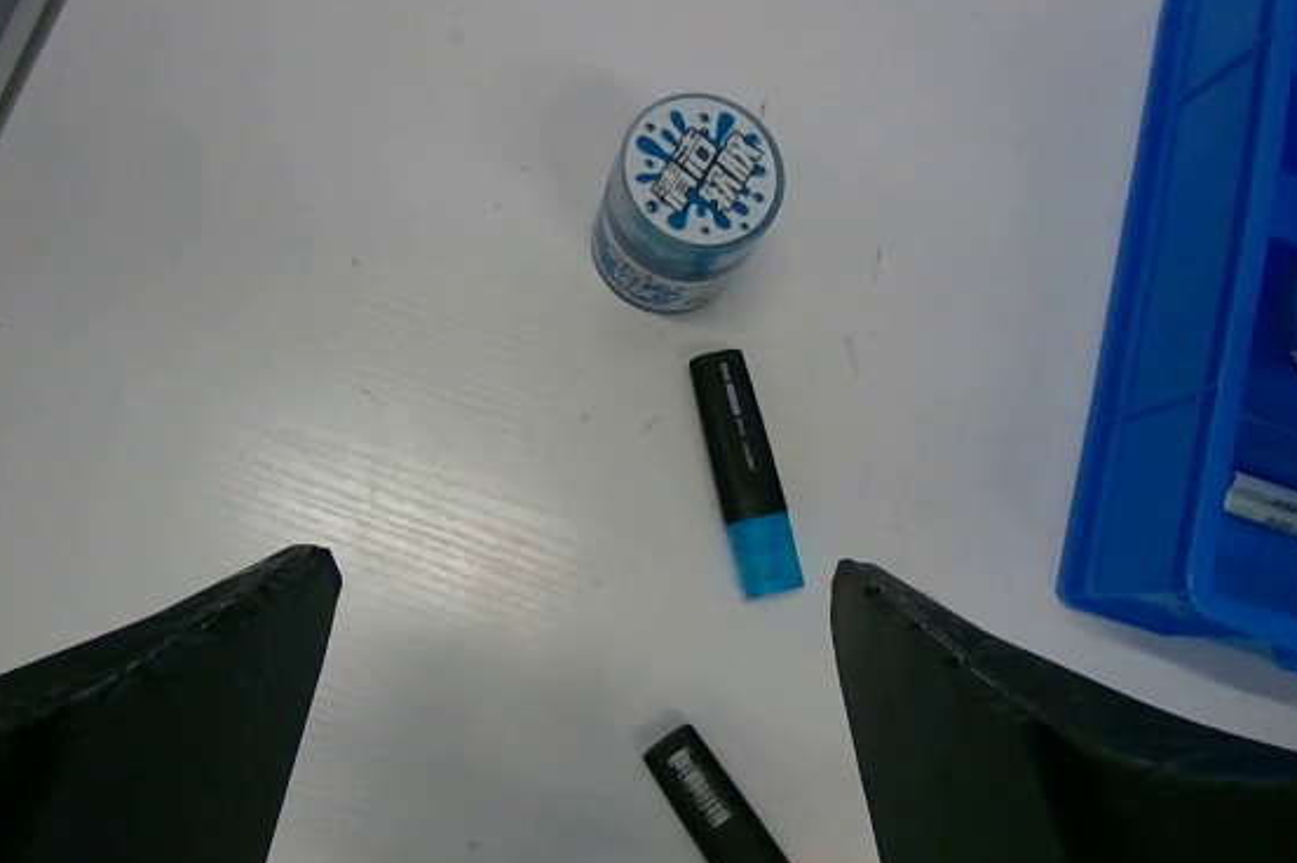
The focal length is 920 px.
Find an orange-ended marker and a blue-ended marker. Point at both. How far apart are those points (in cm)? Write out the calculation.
Orange-ended marker: at (737, 850), depth: about 35.6 cm
Blue-ended marker: at (742, 477), depth: about 38.1 cm
Offset in the image plane: about 14.5 cm
Depth offset = 38.1 - 35.6 = 2.5 cm
Total distance = sqrt(offset in the image plane^2 + depth offset^2) = sqrt(14.5^2 + 2.5^2) = 14.7 cm
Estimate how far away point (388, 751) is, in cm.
35.5
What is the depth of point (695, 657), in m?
0.380
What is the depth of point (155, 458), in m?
0.358
